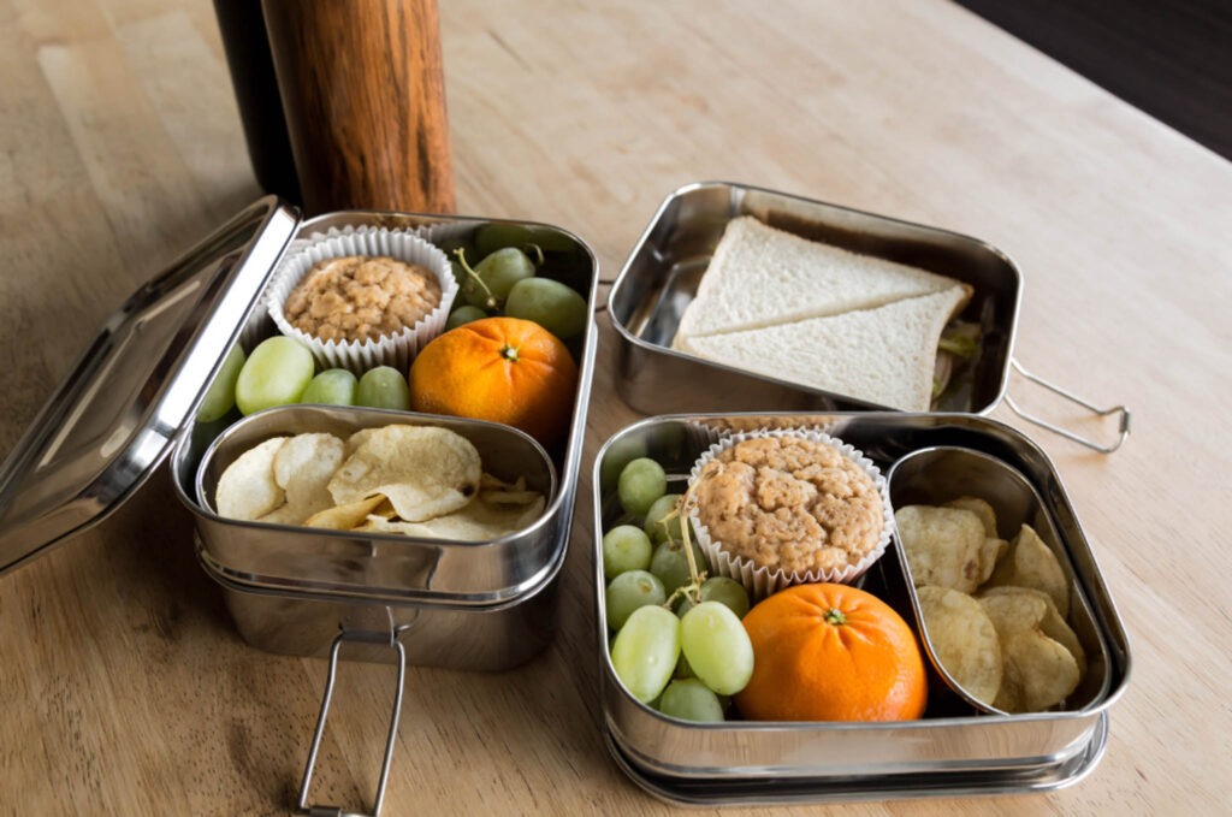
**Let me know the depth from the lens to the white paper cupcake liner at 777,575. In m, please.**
Approximately 0.465 metres

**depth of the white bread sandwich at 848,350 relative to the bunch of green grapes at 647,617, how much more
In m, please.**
Approximately 0.163 metres

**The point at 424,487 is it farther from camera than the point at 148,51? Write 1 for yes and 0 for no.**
0

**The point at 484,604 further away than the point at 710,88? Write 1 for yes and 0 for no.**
0

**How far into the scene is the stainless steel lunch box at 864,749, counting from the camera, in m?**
Approximately 0.421 metres

